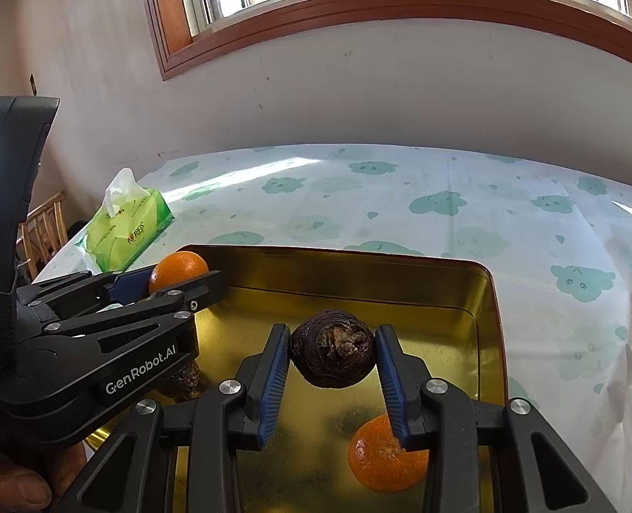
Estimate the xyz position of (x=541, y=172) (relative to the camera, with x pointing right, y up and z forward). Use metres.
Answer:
(0.319, 0.122, 0.306)

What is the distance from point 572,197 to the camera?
0.25 m

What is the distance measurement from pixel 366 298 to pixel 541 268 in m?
0.16

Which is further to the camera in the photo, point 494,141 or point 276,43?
point 276,43

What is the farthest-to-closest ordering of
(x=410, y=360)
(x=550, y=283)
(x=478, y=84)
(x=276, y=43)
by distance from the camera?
1. (x=276, y=43)
2. (x=478, y=84)
3. (x=550, y=283)
4. (x=410, y=360)

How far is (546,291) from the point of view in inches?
6.89

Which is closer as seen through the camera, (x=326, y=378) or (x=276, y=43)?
(x=326, y=378)

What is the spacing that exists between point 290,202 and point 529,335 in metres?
0.29

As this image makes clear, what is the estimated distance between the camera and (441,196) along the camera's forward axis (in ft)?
0.97

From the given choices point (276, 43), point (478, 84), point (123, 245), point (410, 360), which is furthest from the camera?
point (276, 43)

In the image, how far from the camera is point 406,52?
1.297 feet

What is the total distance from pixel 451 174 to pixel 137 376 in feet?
1.23

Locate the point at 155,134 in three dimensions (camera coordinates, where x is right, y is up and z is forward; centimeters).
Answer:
(-56.1, 42.0, 81.9)

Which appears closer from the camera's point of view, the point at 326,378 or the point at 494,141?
the point at 326,378

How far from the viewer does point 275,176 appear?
0.41 meters

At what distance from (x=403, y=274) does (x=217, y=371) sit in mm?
145

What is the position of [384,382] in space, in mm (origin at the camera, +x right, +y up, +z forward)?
(24, -44, 92)

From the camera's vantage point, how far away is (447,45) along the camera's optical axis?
0.35 meters

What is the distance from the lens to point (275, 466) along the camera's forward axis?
13.2 cm

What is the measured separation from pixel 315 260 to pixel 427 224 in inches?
5.30

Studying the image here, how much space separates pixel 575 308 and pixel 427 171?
248 millimetres

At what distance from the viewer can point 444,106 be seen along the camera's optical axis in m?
0.43

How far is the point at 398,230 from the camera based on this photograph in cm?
26.6
